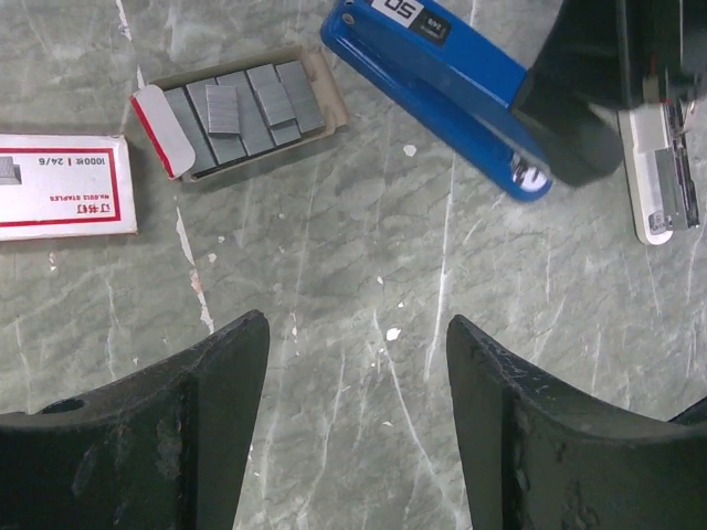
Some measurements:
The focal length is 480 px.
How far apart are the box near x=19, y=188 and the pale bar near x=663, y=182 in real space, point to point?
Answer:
The vector from the box near x=19, y=188 to the pale bar near x=663, y=182 has a length of 13.4 in.
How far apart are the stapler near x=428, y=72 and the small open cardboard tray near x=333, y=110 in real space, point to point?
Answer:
The vector from the stapler near x=428, y=72 to the small open cardboard tray near x=333, y=110 has a length of 1.8 in.
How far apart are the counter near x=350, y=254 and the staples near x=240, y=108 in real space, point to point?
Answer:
The vector from the counter near x=350, y=254 to the staples near x=240, y=108 has a length of 3.3 in.
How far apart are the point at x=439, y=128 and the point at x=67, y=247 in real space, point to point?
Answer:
The vector from the point at x=439, y=128 to the point at x=67, y=247 has a length of 6.7 in.
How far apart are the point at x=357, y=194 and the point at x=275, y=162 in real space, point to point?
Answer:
The vector from the point at x=357, y=194 to the point at x=275, y=162 has a length of 1.7 in.
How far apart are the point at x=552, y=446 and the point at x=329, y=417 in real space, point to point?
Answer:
The vector from the point at x=552, y=446 to the point at x=329, y=417 has a length of 7.2 in.
